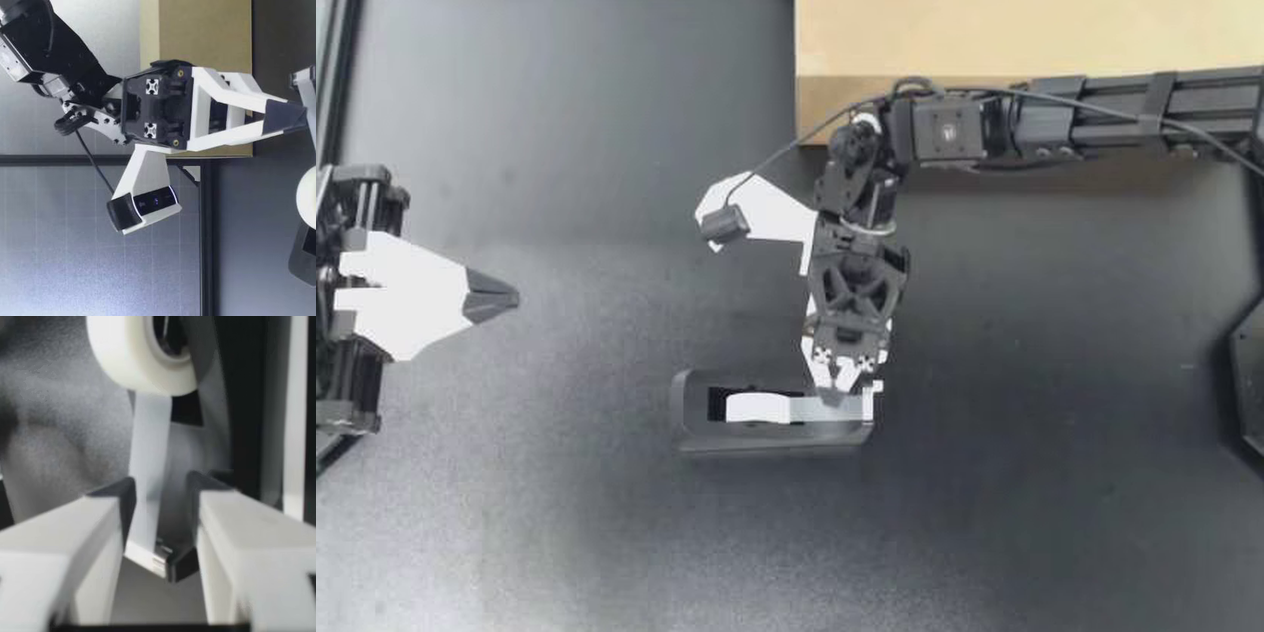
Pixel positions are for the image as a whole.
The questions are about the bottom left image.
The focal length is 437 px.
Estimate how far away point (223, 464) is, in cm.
15.4
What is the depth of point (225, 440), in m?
0.150
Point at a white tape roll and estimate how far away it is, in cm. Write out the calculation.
Position in the image: (132, 349)
Endpoints: (95, 356), (190, 356)
Apparent size = 190 - 95 = 95 px
True size ≈ 3.3 cm
Depth = focal length × true size / apparent size = 437 × 3.3 / 95 = 15.2 cm
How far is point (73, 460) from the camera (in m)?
0.315
